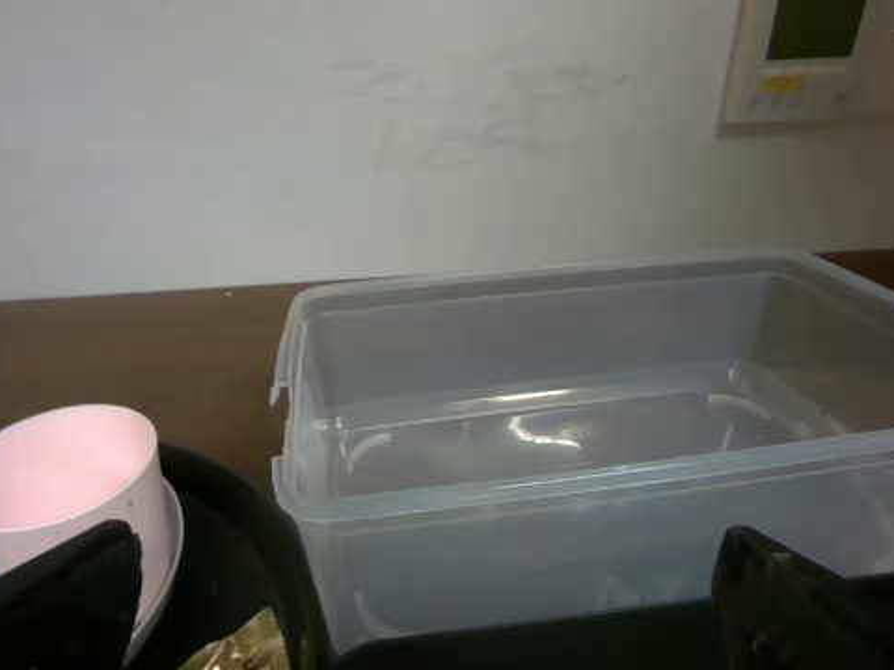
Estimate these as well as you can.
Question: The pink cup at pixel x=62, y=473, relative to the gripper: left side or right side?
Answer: Left

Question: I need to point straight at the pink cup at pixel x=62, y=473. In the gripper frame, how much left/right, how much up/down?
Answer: 6 in to the left, 4 in down

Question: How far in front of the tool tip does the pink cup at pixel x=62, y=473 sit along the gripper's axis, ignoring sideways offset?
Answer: 6 in

